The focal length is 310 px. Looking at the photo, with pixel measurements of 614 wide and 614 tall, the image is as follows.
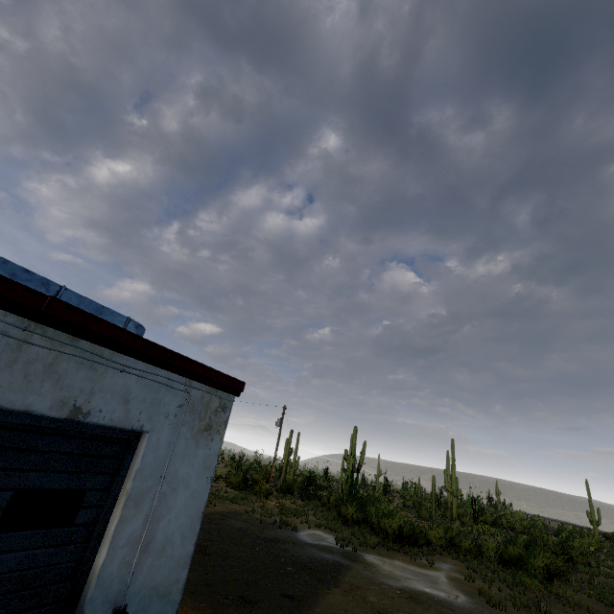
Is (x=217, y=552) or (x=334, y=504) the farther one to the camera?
(x=334, y=504)

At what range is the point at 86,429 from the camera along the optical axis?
134 inches

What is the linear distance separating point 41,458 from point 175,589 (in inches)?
103

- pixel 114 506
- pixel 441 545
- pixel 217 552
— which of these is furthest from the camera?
pixel 441 545

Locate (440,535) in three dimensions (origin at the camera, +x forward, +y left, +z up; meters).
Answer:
(21.12, -9.21, -15.74)

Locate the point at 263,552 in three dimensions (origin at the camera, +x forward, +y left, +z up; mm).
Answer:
(12375, 1760, -9881)

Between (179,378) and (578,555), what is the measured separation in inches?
1361

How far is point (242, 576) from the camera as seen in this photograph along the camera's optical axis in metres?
9.43

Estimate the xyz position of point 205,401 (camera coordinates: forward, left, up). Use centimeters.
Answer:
(474, 156, -146)

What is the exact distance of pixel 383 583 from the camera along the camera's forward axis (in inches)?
454

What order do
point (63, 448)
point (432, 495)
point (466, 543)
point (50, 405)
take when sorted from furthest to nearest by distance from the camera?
point (432, 495), point (466, 543), point (63, 448), point (50, 405)

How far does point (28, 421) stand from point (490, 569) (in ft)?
76.6

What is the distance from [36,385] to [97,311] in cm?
187

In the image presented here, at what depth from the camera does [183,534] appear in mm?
4250

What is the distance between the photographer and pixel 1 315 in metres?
2.77

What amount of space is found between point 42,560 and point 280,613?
7.17 meters

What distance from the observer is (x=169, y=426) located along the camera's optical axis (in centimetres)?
416

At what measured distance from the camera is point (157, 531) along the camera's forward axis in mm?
3926

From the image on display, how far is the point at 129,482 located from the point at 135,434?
0.53m

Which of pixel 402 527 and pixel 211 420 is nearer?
pixel 211 420

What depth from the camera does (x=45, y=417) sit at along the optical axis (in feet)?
10.1

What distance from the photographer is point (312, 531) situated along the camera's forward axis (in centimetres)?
1852

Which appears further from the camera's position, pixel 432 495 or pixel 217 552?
pixel 432 495
